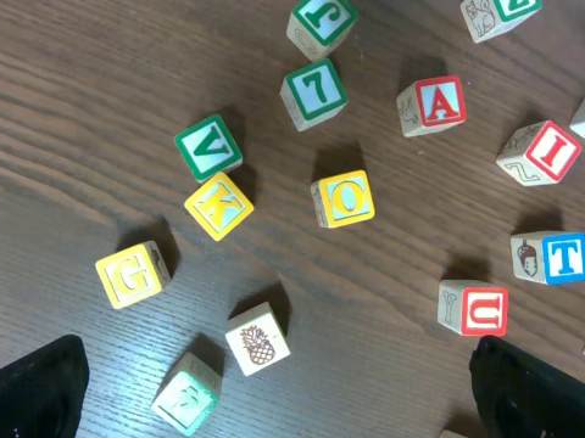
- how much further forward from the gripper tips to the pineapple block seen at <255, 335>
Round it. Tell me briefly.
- 11 centimeters ahead.
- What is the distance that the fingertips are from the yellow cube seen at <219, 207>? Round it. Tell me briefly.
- 14 centimeters, roughly.
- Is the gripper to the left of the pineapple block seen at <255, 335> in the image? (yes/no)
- no
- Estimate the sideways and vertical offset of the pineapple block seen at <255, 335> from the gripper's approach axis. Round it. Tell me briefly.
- Go 1 centimeter to the left and 9 centimeters down.
